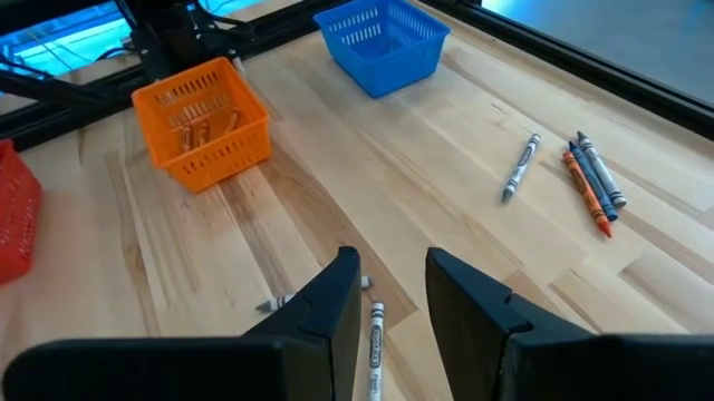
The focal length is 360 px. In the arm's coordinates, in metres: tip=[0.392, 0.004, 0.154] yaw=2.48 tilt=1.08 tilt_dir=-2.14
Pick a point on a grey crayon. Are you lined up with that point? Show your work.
Grey crayon: at (531, 146)
Going straight down, the gripper lands at: (419, 393)
Gap right in the picture ≈ 0.129 m
Gap up in the picture ≈ 0.211 m
Picture right, in the arm's axes = (cos(yaw), sin(yaw)) = (cos(2.48), sin(2.48)) = (-0.789, 0.614)
Picture up, in the arm's axes = (-sin(yaw), cos(yaw)) = (-0.614, -0.789)
Move = gap right × picture right + gap up × picture up = 0.129 × (-0.789, 0.614) + 0.211 × (-0.614, -0.789) = (-0.231, -0.087) m
Target = tip + move = (0.392, 0.004) + (-0.231, -0.087) = (0.161, -0.083) m
Distance to move = √((-0.231)² + (-0.087)²) = 0.247 m
Lined up (within 0.02 m)? 0.247 ≥ 0.02, so no
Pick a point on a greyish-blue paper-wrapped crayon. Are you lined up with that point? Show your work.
Greyish-blue paper-wrapped crayon: at (610, 187)
Going straight down, the gripper lands at: (419, 393)
Gap right in the picture ≈ 0.177 m
Gap up in the picture ≈ 0.152 m
Picture right, in the arm's axes = (cos(yaw), sin(yaw)) = (cos(2.48), sin(2.48)) = (-0.789, 0.614)
Picture up, in the arm's axes = (-sin(yaw), cos(yaw)) = (-0.614, -0.789)
Move = gap right × picture right + gap up × picture up = 0.177 × (-0.789, 0.614) + 0.152 × (-0.614, -0.789) = (-0.233, -0.011) m
Target = tip + move = (0.392, 0.004) + (-0.233, -0.011) = (0.159, -0.007) m
Distance to move = √((-0.233)² + (-0.011)²) = 0.233 m
Lined up (within 0.02 m)? 0.233 ≥ 0.02, so no
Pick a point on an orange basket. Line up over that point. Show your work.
Orange basket: at (204, 99)
Going straight down, the gripper lands at: (419, 393)
Gap right in the picture ≈ -0.234 m
Gap up in the picture ≈ 0.330 m
Picture right, in the arm's axes = (cos(yaw), sin(yaw)) = (cos(2.48), sin(2.48)) = (-0.789, 0.614)
Picture up, in the arm's axes = (-sin(yaw), cos(yaw)) = (-0.614, -0.789)
Move = gap right × picture right + gap up × picture up = -0.234 × (-0.789, 0.614) + 0.330 × (-0.614, -0.789) = (-0.018, -0.404) m
Target = tip + move = (0.392, 0.004) + (-0.018, -0.404) = (0.374, -0.400) m
Distance to move = √((-0.018)² + (-0.404)²) = 0.404 m
Lined up before the move (within 0.02 m)? 0.404 ≥ 0.02, so no
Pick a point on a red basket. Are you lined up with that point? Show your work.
Red basket: at (20, 189)
Going straight down, the gripper lands at: (419, 393)
Gap right in the picture ≈ -0.379 m
Gap up in the picture ≈ 0.183 m
Picture right, in the arm's axes = (cos(yaw), sin(yaw)) = (cos(2.48), sin(2.48)) = (-0.789, 0.614)
Picture up, in the arm's axes = (-sin(yaw), cos(yaw)) = (-0.614, -0.789)
Move = gap right × picture right + gap up × picture up = -0.379 × (-0.789, 0.614) + 0.183 × (-0.614, -0.789) = (0.187, -0.377) m
Target = tip + move = (0.392, 0.004) + (0.187, -0.377) = (0.579, -0.373) m
Distance to move = √(0.187² + (-0.377)²) = 0.421 m
Lined up (within 0.02 m)? 0.421 ≥ 0.02, so no
